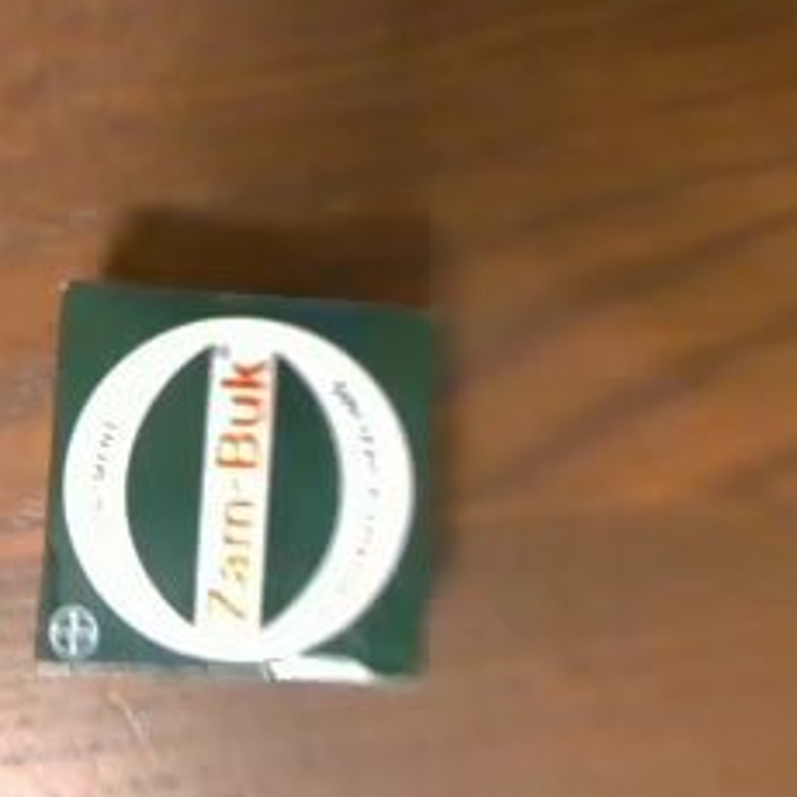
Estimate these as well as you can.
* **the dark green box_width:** 6.1 cm.
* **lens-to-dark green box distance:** 18.4 cm.
